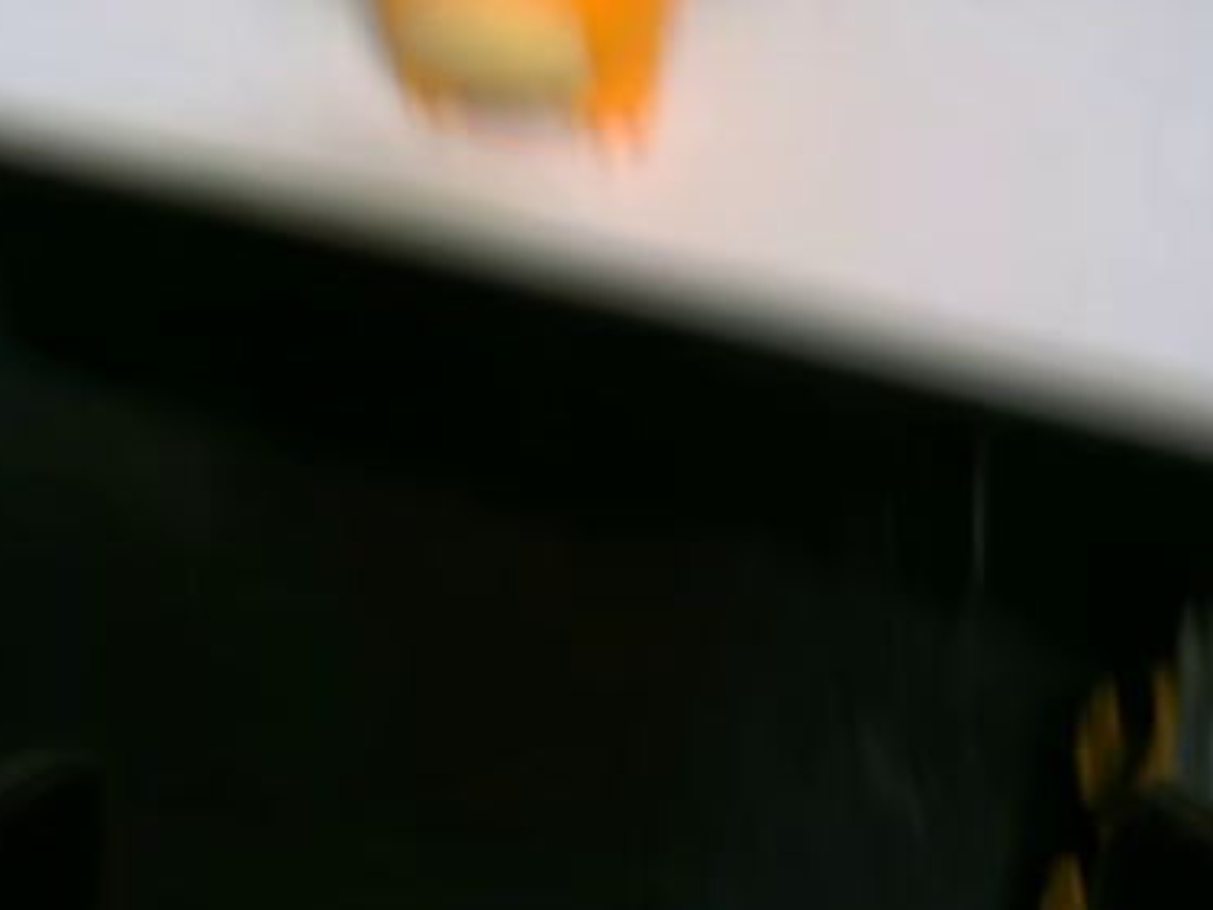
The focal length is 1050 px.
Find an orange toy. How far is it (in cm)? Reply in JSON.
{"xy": [524, 4], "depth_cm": 19.8}
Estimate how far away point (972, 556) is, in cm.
28.8
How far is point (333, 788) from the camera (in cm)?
27.8
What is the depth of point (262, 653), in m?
0.295
